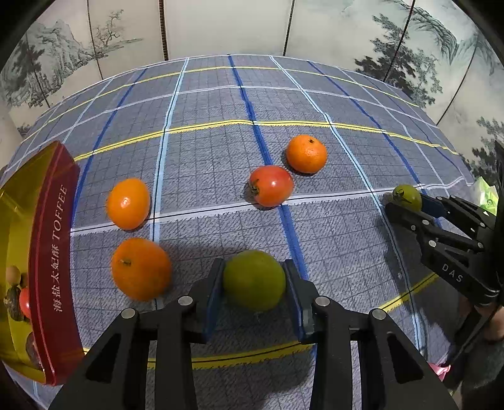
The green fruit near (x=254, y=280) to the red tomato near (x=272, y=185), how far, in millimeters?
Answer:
67 mm
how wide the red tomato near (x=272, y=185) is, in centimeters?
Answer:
3.3 cm
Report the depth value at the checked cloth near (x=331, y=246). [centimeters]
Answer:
14.2 cm
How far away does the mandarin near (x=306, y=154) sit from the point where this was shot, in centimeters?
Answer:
15.5 cm
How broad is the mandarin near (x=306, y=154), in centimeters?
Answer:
3.8 cm
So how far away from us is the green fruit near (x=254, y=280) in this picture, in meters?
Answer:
0.096 m
